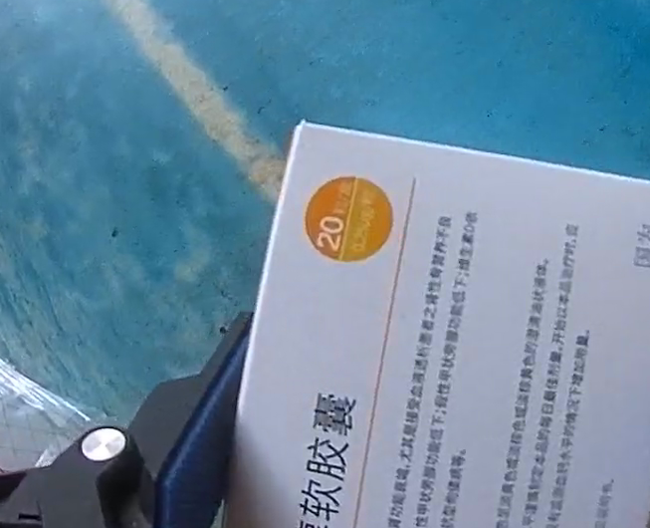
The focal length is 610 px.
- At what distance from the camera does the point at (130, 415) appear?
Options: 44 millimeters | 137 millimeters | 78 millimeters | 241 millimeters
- 137 millimeters
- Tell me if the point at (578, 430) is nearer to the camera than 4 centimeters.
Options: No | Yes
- No
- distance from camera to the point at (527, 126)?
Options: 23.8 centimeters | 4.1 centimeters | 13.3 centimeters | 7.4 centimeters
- 13.3 centimeters
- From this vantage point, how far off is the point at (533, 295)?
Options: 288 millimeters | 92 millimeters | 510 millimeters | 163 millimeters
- 92 millimeters
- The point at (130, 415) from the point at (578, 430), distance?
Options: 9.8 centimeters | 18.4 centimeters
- 9.8 centimeters
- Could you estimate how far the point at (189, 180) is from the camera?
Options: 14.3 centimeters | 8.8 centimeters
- 14.3 centimeters
